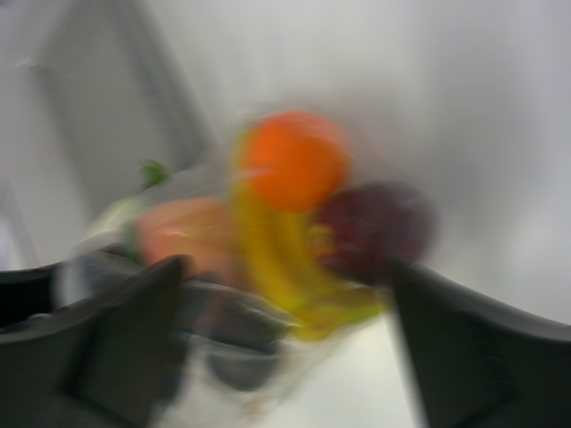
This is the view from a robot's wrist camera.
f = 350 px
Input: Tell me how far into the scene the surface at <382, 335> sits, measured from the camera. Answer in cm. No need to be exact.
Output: Maybe 30 cm.
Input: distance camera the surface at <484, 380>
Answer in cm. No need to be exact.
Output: I'd say 7 cm.
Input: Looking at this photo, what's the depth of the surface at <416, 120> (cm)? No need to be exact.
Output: Looks like 28 cm.
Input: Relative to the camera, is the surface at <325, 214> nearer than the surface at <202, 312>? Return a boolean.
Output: false
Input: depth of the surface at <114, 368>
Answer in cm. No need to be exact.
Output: About 9 cm from the camera.
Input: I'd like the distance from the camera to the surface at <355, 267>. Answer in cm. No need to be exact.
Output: 22 cm from the camera.
